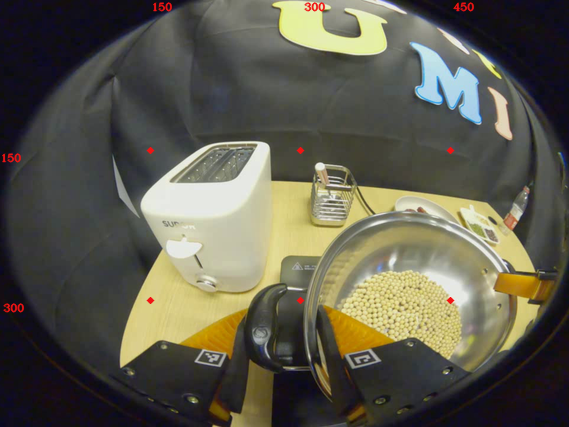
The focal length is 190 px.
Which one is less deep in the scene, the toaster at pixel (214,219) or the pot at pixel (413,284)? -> the toaster
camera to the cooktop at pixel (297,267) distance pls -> 24.2 cm
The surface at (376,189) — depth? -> 53.8 cm
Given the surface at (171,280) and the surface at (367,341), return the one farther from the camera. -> the surface at (171,280)
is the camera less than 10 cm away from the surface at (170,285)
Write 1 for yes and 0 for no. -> 0
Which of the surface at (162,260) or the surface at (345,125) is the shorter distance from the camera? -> the surface at (162,260)
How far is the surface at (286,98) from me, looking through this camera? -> 39.8 cm
